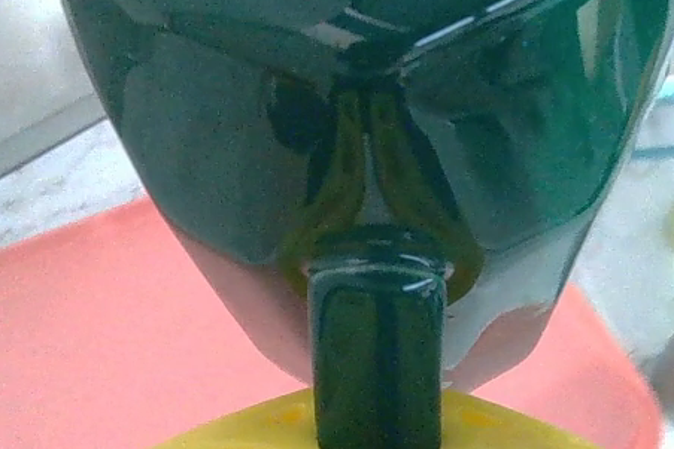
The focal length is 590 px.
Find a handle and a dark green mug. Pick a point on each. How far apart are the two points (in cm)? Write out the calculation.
Handle: pixel (376, 288), depth ≈ 6.3 cm
Dark green mug: pixel (376, 91), depth ≈ 5.8 cm
Offset in the image plane ≈ 2.0 cm
Depth offset = 6.3 − 5.8 = 0.5 cm
Straight-line distance = √(offset in the image plane² + depth offset²) = √(2.0² + 0.5²) = 2.1 cm
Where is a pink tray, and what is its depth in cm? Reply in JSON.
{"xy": [72, 348], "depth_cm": 30.7}
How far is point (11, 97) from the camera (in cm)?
36.5
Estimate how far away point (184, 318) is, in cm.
32.5
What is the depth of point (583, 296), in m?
0.374
